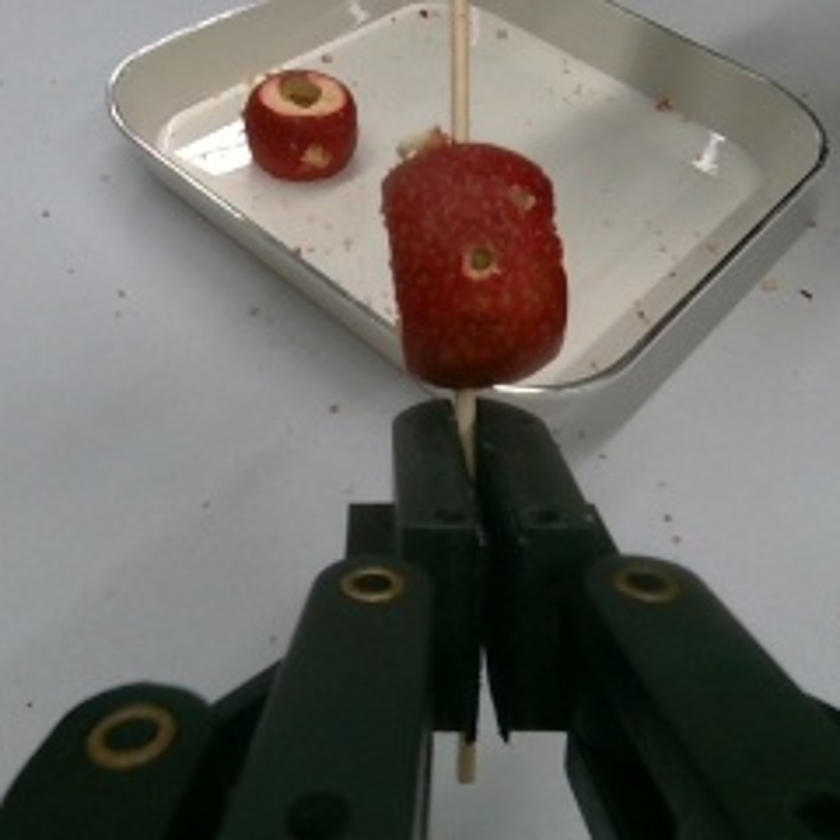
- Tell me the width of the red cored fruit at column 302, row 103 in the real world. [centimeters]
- Around 2.7 centimeters, I'd say.
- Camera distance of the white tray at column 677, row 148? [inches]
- It's about 8.7 inches away.
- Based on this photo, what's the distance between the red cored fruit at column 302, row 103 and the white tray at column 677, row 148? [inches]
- It's about 4.3 inches.
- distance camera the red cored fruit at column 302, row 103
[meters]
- I'd say 0.196 meters.
